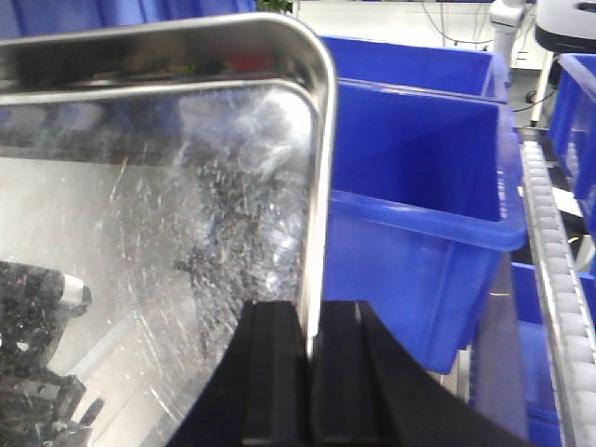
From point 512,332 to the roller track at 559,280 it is twenty centimetres.
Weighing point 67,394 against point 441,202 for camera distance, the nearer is point 67,394.
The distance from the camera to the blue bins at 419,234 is thirty-five centimetres.
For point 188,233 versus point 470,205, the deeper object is point 470,205.
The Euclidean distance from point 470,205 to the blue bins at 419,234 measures twenty-three centimetres.
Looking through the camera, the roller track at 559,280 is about fifty-eight centimetres away.
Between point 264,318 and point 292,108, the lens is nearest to point 264,318.
